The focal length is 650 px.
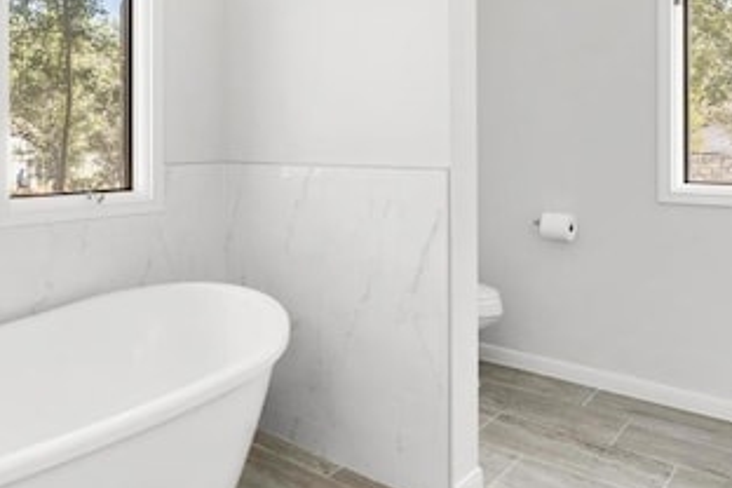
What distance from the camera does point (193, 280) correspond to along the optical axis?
107 inches

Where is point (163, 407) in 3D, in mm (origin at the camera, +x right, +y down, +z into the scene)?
(-458, 362, 1437)

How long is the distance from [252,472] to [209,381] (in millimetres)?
984

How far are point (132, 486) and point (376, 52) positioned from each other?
1.57 meters

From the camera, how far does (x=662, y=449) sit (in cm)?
288

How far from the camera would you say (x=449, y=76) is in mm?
2155

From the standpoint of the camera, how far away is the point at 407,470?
7.85 ft

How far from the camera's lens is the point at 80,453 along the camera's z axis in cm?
126

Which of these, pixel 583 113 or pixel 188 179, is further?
pixel 583 113

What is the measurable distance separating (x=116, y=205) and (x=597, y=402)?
2.30m

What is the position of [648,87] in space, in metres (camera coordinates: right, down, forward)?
(1.19, -0.70, 3.15)

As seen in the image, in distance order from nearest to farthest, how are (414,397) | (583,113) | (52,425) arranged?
(52,425)
(414,397)
(583,113)

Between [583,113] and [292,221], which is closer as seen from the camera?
[292,221]

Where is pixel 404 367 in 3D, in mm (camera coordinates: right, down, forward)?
(103, 409, 2369)

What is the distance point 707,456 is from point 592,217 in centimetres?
106

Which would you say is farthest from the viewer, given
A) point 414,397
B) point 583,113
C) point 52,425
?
point 583,113

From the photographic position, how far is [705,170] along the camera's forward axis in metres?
3.17

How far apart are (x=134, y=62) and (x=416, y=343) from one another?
1510 mm

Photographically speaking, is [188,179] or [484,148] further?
[484,148]

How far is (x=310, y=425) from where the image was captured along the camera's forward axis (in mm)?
2622

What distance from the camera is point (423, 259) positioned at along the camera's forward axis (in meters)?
2.28

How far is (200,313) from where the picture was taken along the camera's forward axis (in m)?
2.33

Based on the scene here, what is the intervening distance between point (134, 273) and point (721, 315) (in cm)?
243
